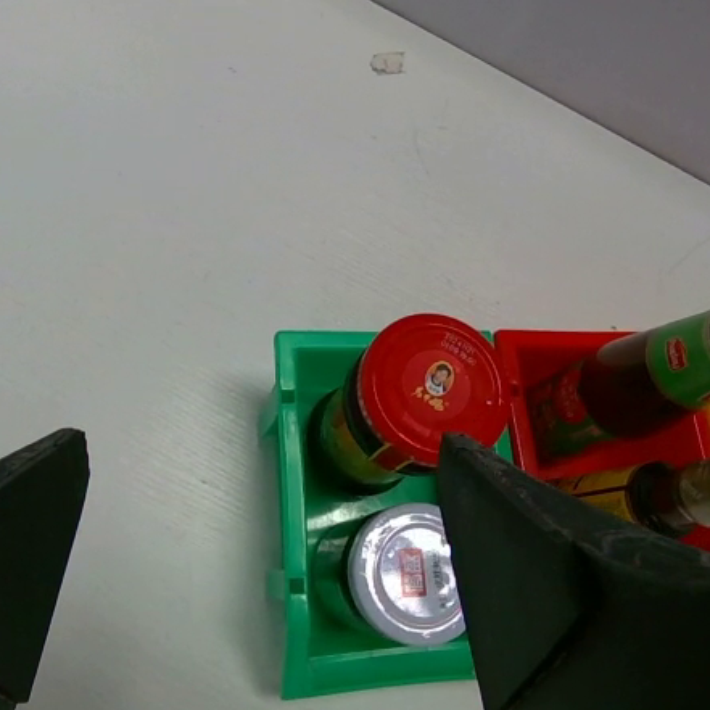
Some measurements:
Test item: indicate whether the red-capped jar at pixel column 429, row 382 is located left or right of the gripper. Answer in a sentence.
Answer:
With the gripper as reference, the red-capped jar at pixel column 429, row 382 sits to the right.
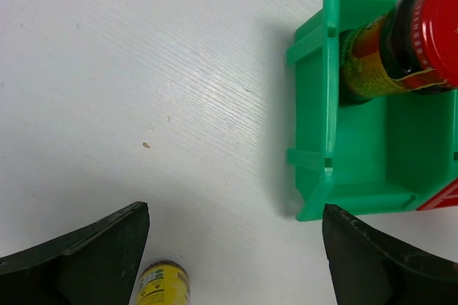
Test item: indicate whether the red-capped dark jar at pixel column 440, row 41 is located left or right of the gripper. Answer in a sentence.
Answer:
With the gripper as reference, the red-capped dark jar at pixel column 440, row 41 sits to the right.
